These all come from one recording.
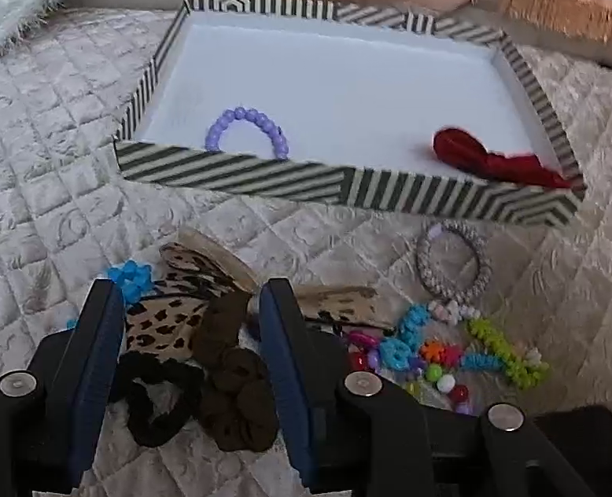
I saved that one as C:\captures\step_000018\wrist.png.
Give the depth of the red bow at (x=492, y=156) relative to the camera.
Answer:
13.2 inches
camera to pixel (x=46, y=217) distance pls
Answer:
11.2 inches
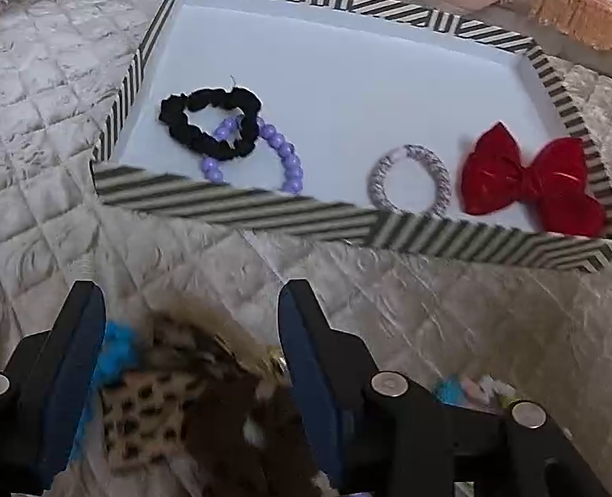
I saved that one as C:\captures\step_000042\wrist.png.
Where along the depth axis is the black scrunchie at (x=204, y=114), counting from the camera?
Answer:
11.7 inches
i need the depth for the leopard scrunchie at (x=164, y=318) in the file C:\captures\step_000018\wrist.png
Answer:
9.9 inches
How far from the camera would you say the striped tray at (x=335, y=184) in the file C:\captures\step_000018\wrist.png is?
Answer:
11.9 inches
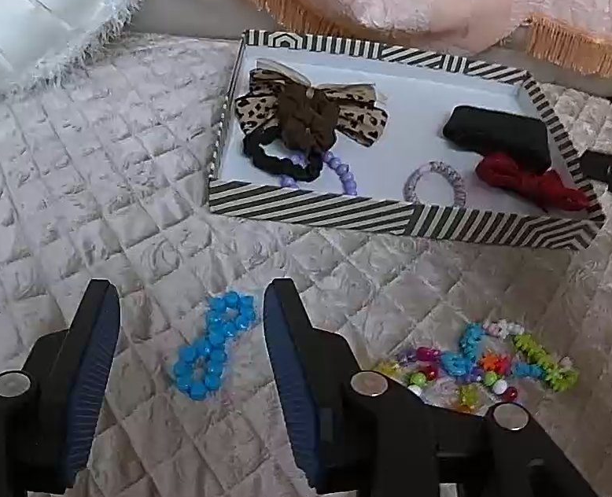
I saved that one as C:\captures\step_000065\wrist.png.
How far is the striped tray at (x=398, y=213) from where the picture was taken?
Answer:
13.5 inches
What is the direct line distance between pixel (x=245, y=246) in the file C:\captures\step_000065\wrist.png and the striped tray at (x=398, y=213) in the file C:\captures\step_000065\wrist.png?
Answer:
4.4 inches
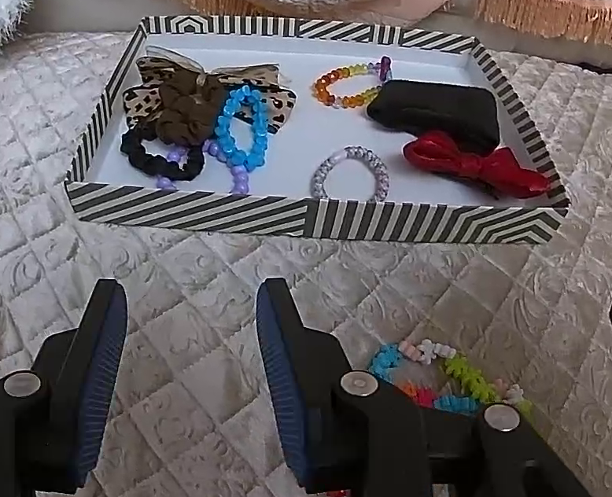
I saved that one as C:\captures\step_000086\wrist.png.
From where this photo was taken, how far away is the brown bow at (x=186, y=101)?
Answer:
13.0 inches
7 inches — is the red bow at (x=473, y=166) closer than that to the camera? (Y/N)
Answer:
N
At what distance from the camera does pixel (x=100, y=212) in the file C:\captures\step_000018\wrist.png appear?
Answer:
11.6 inches
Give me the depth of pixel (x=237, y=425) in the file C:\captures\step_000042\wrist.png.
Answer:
7.3 inches
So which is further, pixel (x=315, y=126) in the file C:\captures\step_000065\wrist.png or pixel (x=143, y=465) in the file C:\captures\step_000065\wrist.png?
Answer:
pixel (x=315, y=126) in the file C:\captures\step_000065\wrist.png
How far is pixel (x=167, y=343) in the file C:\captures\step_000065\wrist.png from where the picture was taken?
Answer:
11.2 inches
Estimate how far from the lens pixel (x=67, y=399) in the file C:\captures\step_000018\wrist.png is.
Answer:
2.9 inches
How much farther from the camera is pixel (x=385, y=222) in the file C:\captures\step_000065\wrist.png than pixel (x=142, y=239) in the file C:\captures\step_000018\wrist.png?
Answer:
2.7 inches
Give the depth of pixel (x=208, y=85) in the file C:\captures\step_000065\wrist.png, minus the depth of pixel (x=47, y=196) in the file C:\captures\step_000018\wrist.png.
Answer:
6.5 inches
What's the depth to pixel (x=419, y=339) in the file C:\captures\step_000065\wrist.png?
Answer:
12.3 inches
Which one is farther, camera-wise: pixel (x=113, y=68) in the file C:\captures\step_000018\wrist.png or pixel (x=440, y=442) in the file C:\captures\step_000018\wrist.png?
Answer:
pixel (x=113, y=68) in the file C:\captures\step_000018\wrist.png
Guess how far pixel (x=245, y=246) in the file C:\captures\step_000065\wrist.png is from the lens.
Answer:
13.3 inches
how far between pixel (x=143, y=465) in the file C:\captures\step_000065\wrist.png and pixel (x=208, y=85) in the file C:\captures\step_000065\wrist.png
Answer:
14.3 inches
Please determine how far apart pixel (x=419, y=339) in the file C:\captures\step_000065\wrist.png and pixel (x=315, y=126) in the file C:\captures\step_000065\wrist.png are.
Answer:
7.2 inches
